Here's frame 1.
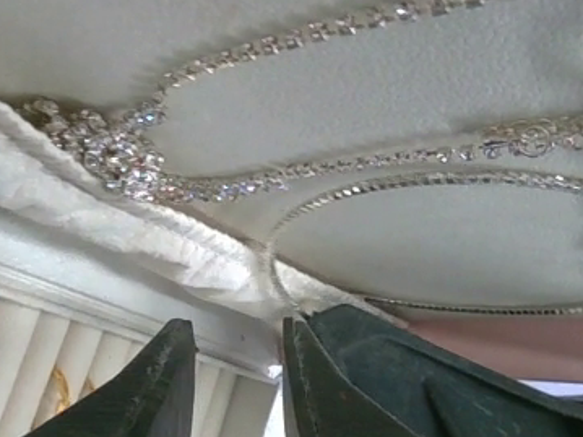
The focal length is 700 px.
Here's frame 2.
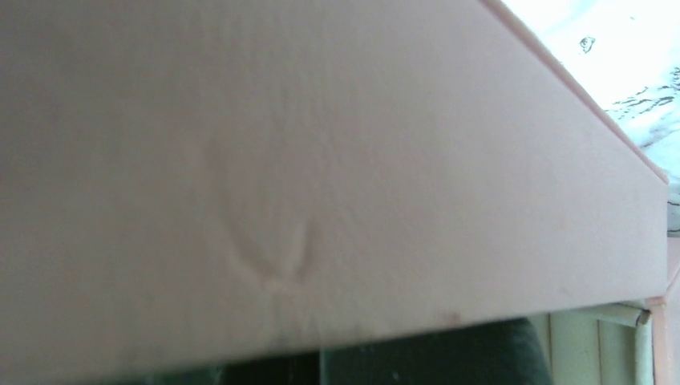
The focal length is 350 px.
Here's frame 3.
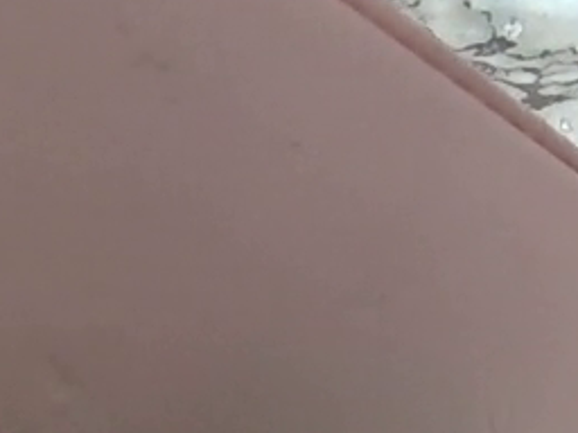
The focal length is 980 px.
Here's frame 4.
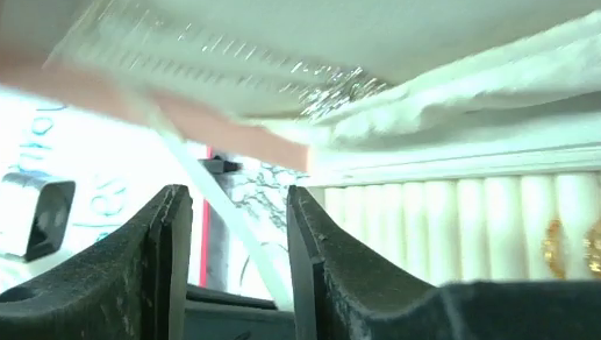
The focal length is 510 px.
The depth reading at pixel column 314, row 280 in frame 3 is 7.5 cm.
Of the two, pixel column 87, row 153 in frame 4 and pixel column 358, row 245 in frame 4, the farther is pixel column 87, row 153 in frame 4.
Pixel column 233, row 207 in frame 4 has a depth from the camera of 25.5 cm.
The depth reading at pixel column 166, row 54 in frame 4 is 17.8 cm.
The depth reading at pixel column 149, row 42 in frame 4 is 17.0 cm.
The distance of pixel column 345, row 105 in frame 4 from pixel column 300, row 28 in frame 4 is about 4.4 cm.
